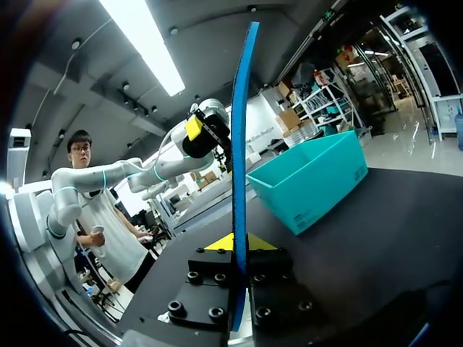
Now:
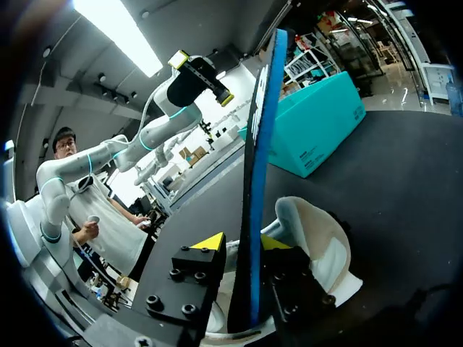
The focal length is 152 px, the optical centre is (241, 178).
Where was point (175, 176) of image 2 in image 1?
[183, 195]
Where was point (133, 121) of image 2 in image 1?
[150, 134]
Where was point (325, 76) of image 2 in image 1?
[339, 113]
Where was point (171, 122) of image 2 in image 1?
[185, 161]
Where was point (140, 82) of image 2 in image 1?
[161, 98]
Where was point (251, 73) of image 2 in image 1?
[269, 104]
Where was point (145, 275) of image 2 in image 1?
[142, 289]
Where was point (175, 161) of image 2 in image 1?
[185, 183]
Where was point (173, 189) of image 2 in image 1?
[179, 208]
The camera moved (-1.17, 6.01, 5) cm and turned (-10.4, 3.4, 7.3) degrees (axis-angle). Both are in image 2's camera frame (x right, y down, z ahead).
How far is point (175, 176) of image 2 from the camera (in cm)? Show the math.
Match in image 1: (183, 195)
Lens distortion: too large to triangulate
Depth ≈ 451.3 cm
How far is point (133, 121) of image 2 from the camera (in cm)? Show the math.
Match in image 1: (150, 134)
Lens distortion: too large to triangulate
Depth ≈ 388.5 cm
